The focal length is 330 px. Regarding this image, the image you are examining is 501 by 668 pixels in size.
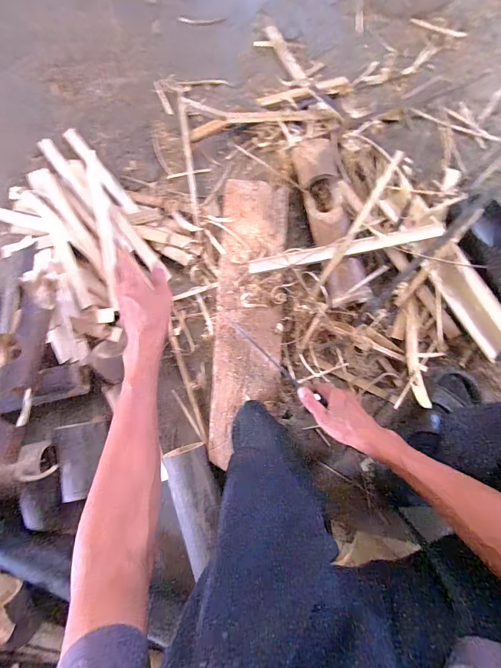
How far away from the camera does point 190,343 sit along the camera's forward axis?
2.141 feet

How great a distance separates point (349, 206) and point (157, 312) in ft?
1.266

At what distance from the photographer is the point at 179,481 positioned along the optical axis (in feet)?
1.888

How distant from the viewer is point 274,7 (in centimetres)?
68.1

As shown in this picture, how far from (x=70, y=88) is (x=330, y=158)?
1.898 ft

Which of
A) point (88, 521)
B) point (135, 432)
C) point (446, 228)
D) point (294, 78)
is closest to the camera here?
point (88, 521)

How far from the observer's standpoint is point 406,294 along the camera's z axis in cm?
58.7

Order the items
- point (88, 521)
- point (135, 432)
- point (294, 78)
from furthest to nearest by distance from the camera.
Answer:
point (294, 78) → point (135, 432) → point (88, 521)

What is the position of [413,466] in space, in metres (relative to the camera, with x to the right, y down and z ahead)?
(0.201, 0.164, 0.410)

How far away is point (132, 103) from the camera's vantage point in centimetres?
70.7

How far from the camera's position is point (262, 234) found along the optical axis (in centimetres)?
61.0

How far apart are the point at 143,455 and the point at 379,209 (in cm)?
54.8

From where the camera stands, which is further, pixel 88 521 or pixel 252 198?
pixel 252 198

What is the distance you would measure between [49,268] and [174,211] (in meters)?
0.275

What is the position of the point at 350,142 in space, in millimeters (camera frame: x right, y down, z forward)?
(184, -352, 611)

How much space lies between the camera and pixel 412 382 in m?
0.569

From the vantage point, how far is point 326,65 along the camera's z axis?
666 millimetres

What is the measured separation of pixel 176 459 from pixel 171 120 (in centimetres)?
67.8

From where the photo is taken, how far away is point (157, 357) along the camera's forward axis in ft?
1.373

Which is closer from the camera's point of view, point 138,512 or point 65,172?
point 138,512

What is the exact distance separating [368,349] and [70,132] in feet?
2.480

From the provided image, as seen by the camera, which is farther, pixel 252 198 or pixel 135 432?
pixel 252 198

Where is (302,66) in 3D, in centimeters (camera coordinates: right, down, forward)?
(10.5, -53.9, 66.9)
